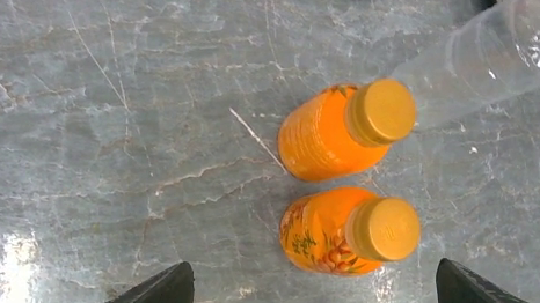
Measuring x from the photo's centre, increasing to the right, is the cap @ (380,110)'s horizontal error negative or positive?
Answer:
positive
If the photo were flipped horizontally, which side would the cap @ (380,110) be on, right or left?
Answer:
left
